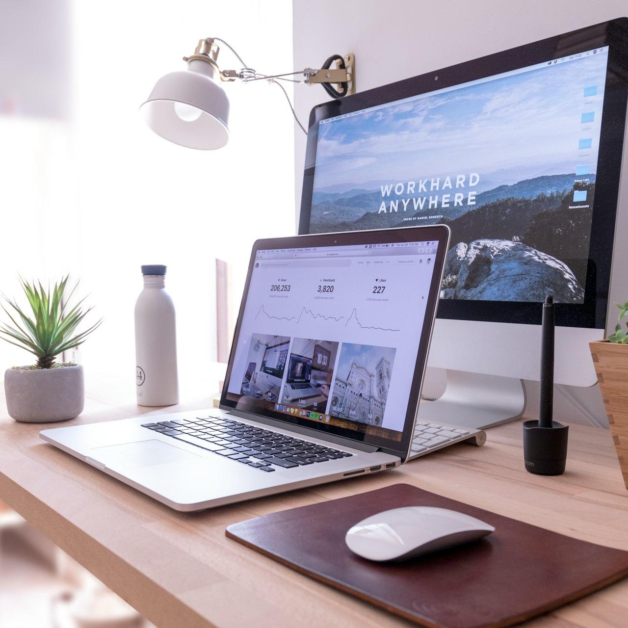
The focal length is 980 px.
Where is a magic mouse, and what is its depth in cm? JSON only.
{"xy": [412, 533], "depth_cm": 71.2}
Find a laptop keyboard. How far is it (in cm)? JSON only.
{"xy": [247, 443], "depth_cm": 95.8}
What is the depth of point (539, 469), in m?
0.911
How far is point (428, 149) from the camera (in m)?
1.144
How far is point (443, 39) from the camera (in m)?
1.391
